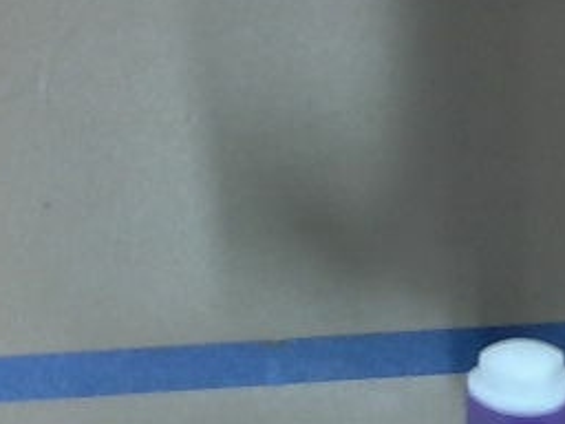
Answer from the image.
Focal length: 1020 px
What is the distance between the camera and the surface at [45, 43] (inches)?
Roughly 8.2 inches.
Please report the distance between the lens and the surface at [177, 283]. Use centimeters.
I'd estimate 21.6 centimeters.
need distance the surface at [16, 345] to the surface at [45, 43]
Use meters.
Just about 0.063 meters.
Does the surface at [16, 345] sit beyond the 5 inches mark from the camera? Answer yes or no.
yes
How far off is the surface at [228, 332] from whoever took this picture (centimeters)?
The surface at [228, 332] sits about 21.7 centimeters away.
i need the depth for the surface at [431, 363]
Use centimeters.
About 21.2 centimeters.
